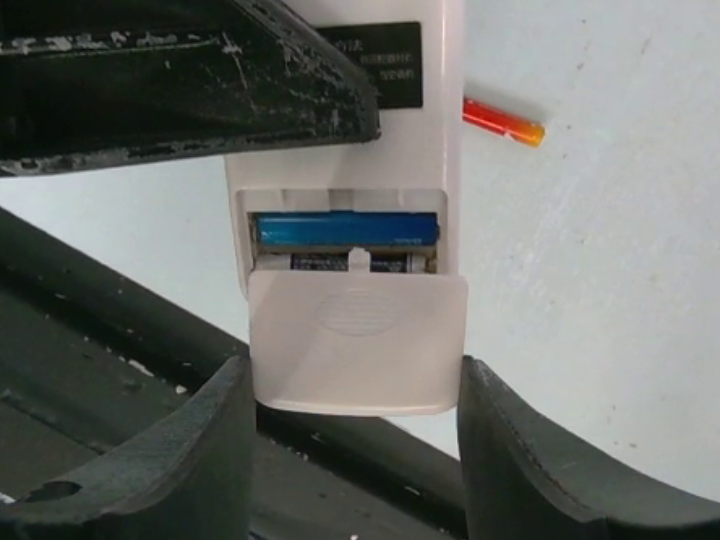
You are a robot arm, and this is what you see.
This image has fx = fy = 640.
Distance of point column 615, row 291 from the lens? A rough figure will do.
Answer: 0.31 m
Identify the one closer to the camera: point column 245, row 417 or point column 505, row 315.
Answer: point column 245, row 417
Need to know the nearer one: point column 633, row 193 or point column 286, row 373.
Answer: point column 286, row 373
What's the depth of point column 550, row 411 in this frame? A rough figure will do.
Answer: 0.33 m
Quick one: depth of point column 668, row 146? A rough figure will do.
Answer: 0.29 m
